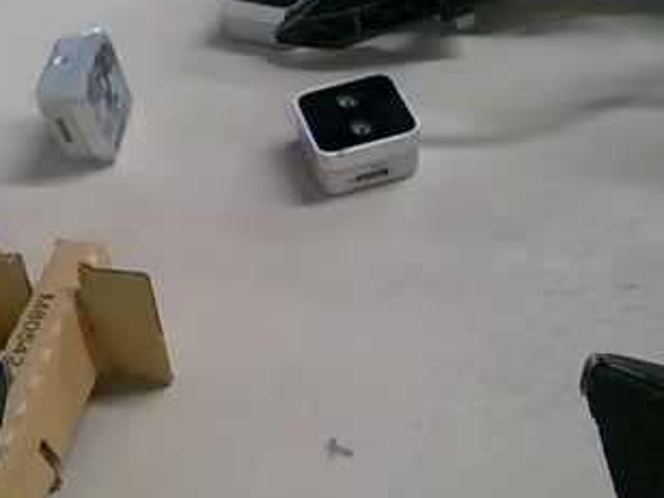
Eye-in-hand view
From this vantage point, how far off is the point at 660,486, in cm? About 9.0 cm.
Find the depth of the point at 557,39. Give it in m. About 0.386 m.
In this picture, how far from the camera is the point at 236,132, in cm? About 35.9 cm.
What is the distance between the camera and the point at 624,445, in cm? About 9.9 cm.
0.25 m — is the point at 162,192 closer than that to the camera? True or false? False.
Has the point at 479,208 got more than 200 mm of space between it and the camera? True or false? True.
